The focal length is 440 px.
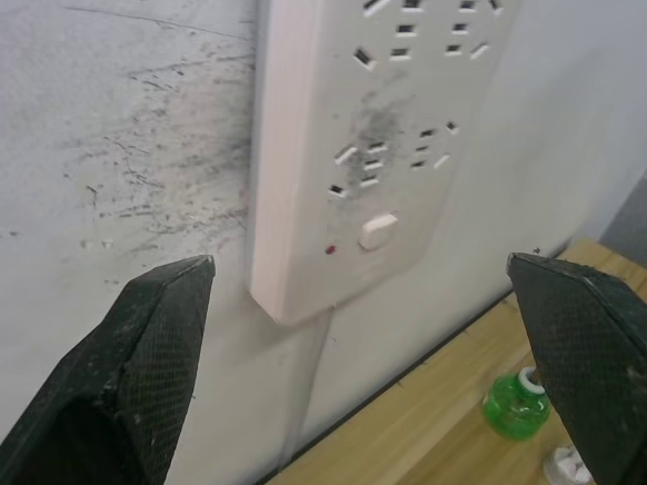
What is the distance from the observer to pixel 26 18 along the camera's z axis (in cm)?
8.9

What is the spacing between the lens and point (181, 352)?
81mm

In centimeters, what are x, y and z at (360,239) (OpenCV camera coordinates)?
(1.4, -0.1, 17.4)

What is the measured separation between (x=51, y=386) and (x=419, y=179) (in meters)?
0.146

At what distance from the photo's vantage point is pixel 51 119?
103 mm

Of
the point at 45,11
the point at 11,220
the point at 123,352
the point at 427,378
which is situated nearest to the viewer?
the point at 123,352

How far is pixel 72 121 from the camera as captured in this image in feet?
0.350

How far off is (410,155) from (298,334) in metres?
0.119

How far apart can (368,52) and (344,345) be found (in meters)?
0.208

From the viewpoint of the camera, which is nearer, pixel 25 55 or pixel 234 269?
pixel 25 55

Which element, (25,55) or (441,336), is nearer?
(25,55)

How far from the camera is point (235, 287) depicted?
17.5 cm

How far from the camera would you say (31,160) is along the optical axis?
0.347 ft

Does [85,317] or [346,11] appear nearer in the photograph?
[346,11]

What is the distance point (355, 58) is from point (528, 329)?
81 millimetres

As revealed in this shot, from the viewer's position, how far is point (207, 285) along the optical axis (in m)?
0.100

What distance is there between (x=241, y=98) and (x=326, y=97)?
0.091 ft

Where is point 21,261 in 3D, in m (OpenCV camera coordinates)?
(-0.082, 0.005, 0.118)

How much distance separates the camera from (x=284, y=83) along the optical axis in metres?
0.111

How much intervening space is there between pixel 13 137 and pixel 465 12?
132 mm

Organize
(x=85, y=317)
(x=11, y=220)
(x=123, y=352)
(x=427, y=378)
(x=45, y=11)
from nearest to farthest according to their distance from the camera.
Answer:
1. (x=123, y=352)
2. (x=45, y=11)
3. (x=11, y=220)
4. (x=85, y=317)
5. (x=427, y=378)

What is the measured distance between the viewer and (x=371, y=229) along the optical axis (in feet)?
0.574

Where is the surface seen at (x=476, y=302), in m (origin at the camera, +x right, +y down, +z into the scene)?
(0.158, 0.061, 0.455)
